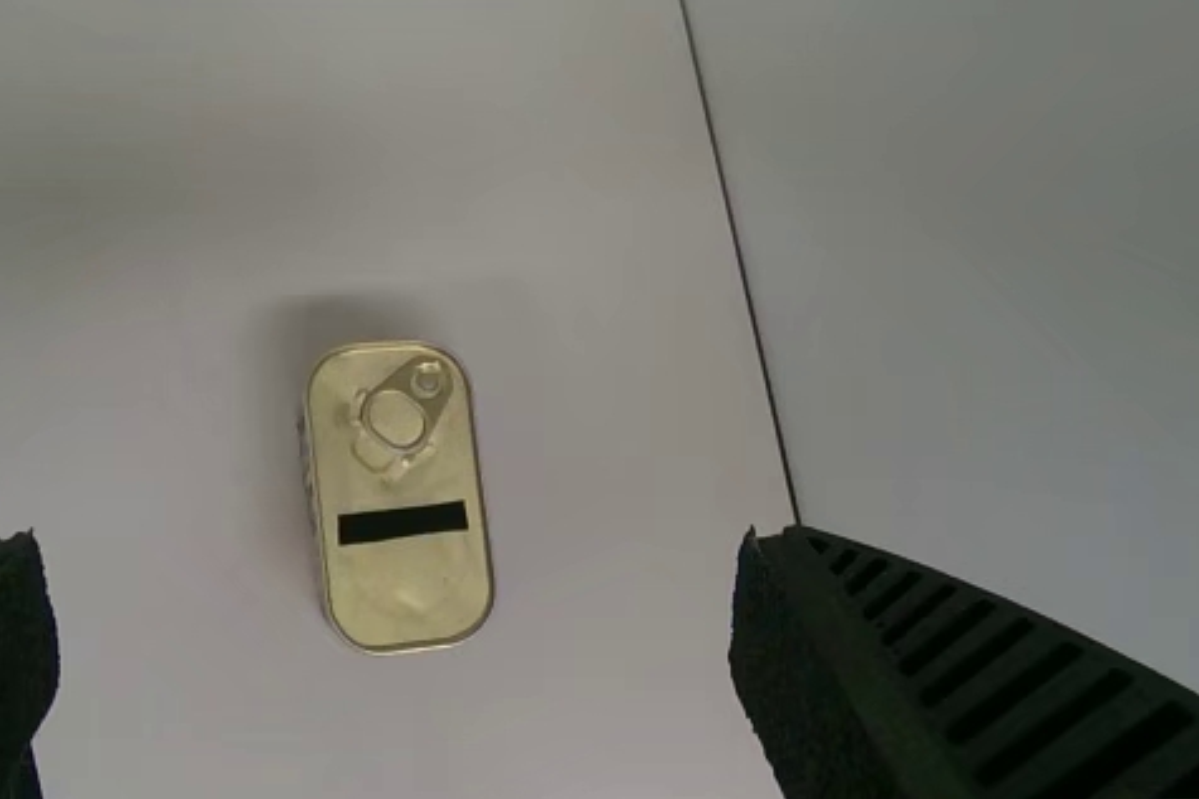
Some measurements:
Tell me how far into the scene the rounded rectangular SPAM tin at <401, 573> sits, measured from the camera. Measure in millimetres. 323 mm
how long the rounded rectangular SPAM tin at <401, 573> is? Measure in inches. 4.0 in
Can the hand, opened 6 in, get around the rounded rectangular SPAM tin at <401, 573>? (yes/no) yes
